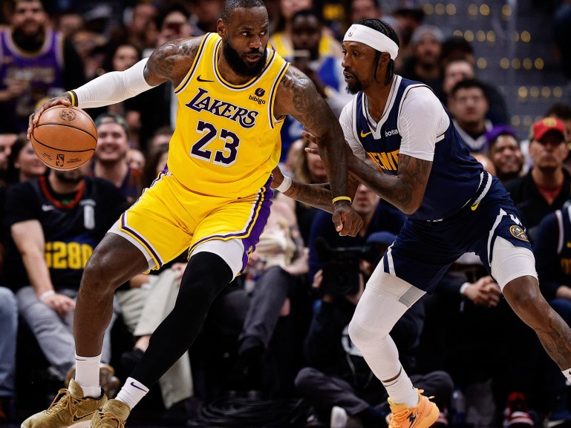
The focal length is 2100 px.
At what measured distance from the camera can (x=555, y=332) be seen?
10.5 m

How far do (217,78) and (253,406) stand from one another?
4.30 meters

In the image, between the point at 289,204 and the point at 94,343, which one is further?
the point at 289,204

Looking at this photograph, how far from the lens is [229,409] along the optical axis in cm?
1419

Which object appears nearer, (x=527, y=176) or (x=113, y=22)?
(x=527, y=176)

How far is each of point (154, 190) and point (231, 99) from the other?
2.20 ft

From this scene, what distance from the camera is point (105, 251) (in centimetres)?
1014

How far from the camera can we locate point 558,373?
48.9 ft

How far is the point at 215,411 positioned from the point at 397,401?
2990mm

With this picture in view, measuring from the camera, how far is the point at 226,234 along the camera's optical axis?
10.2m

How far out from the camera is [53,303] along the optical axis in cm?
1423

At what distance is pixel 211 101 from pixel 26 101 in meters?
8.18

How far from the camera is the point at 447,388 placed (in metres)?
14.0

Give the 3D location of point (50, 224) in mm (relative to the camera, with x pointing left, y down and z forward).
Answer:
(1658, 73, 14852)

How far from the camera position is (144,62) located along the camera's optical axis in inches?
421

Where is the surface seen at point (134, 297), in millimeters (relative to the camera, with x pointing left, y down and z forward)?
(1084, 598, 15112)

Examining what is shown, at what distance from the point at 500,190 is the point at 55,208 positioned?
4687 millimetres

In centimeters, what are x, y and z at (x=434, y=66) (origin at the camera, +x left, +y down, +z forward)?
(-147, -146, 2070)

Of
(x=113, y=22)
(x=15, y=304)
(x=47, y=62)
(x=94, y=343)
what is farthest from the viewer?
(x=113, y=22)

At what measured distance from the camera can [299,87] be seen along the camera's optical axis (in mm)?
10402

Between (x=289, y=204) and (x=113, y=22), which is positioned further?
(x=113, y=22)

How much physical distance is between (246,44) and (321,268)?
14.6 feet

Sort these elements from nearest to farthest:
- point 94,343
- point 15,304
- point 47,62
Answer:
point 94,343 → point 15,304 → point 47,62
